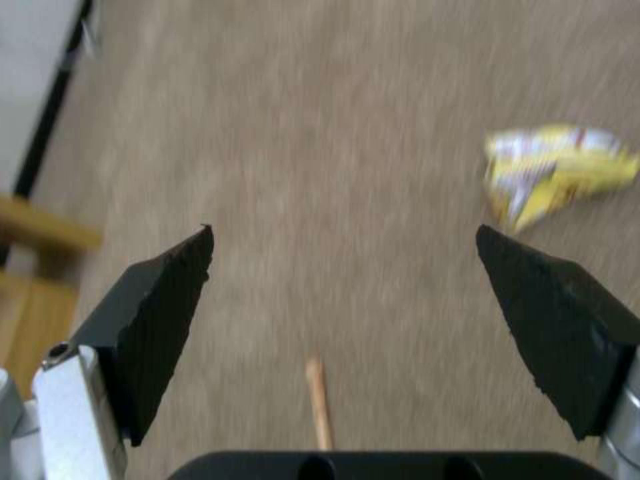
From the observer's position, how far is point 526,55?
35.7cm

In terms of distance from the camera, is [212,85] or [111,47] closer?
[212,85]

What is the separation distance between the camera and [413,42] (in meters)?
0.445

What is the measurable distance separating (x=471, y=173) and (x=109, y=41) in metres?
1.464

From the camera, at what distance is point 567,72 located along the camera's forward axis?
329 mm

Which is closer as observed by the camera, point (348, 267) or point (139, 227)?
point (348, 267)

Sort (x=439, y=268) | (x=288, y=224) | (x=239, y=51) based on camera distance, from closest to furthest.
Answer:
(x=439, y=268), (x=288, y=224), (x=239, y=51)

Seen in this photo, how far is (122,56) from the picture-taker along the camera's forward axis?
1.137 metres

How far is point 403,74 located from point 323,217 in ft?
0.597

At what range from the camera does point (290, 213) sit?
48.7 centimetres

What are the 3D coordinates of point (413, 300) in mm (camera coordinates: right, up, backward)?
(101, -50, -354)

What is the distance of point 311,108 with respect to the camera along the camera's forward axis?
1.711ft

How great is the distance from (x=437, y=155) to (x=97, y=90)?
1273 millimetres

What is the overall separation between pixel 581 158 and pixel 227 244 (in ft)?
1.531

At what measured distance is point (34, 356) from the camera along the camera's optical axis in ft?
2.192

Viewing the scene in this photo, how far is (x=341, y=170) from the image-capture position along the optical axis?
1.493 ft

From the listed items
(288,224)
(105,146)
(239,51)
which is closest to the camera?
(288,224)

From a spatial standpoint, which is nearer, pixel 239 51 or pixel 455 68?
pixel 455 68

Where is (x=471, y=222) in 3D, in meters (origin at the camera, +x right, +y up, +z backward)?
(0.160, 0.014, -0.341)

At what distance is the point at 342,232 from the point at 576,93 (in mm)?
269

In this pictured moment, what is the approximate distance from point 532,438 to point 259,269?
0.358 meters

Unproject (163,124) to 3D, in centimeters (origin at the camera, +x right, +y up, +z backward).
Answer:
(-38.6, 21.3, -79.9)

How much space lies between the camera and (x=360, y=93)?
474mm
